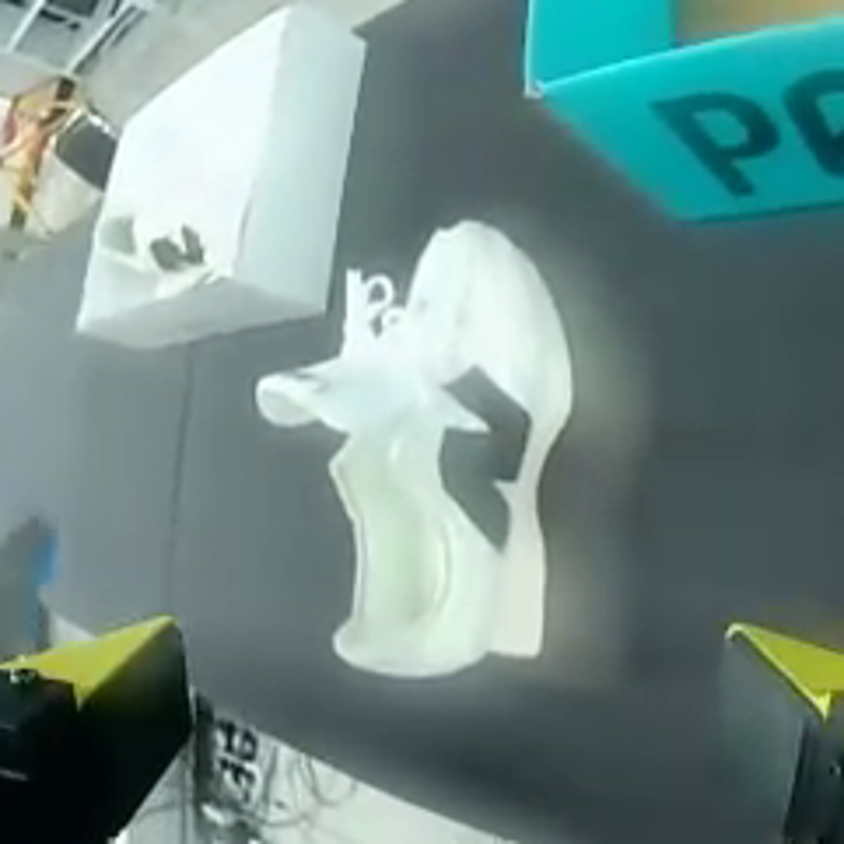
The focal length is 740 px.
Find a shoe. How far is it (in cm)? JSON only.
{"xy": [443, 386], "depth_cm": 42.6}
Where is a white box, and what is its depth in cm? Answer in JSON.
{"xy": [232, 159], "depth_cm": 68.3}
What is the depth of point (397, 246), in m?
0.599
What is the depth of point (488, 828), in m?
0.428
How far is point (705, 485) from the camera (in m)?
0.390
